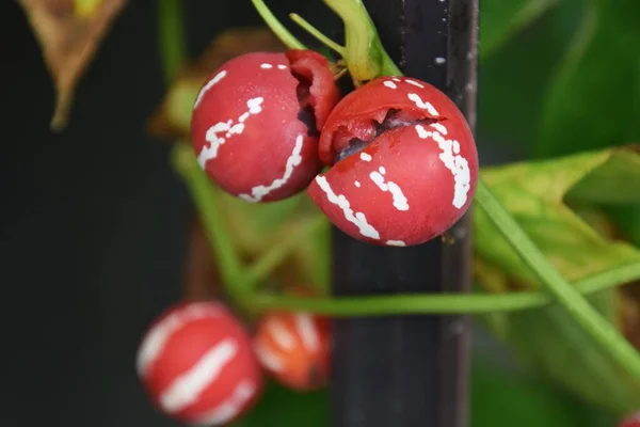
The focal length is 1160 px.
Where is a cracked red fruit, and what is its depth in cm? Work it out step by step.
Location: (396, 162)
Opposite edges: (374, 243), (419, 81)
Apparent size = √((419 − 374)² + (243 − 81)²) = 168 px
Physical size ≈ 1.9 cm
Depth = focal length × physical size / apparent size = 1160 × 1.9 / 168 = 13.1 cm
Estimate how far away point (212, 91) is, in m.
0.140
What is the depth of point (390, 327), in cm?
17.4
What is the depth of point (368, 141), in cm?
13.2
